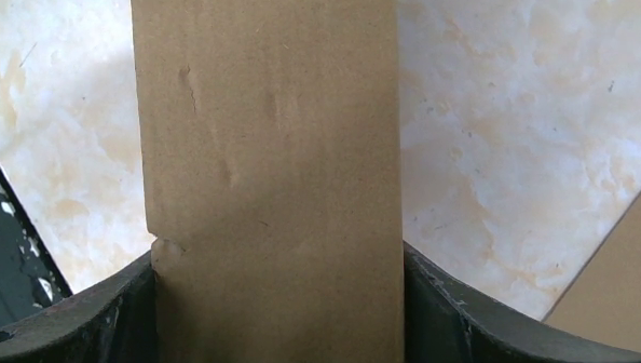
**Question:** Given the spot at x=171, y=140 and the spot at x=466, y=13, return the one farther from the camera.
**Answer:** I'd go with the spot at x=466, y=13.

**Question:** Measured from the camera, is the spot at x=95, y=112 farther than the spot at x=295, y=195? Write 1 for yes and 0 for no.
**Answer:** 1

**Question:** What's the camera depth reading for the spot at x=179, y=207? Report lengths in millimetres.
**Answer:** Depth: 109 mm.

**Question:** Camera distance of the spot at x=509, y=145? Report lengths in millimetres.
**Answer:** The spot at x=509, y=145 sits about 285 mm away.

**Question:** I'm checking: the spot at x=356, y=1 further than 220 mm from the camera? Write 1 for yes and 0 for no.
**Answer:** 0

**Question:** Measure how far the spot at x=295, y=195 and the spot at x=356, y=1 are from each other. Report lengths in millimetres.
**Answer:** I get 46 mm.

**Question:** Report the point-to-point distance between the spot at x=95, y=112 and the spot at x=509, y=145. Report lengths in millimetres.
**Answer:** I get 264 mm.

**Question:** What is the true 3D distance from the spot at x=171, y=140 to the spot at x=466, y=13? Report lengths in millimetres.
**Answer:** Close to 233 mm.

